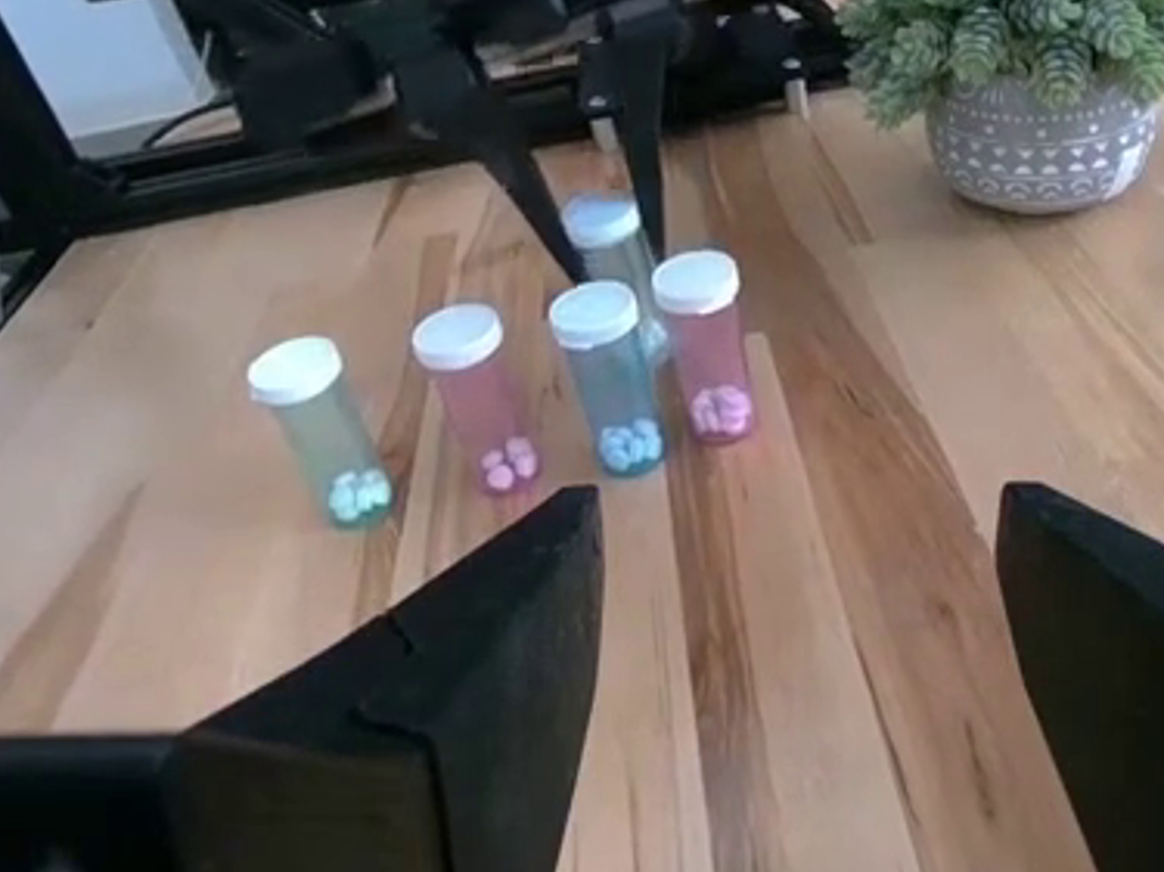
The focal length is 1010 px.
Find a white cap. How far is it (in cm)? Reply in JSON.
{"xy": [696, 283], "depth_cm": 30.4}
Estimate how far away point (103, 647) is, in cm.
30.3
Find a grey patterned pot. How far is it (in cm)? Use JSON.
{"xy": [1028, 159], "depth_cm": 39.2}
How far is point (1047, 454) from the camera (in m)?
0.310
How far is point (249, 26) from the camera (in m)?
0.512
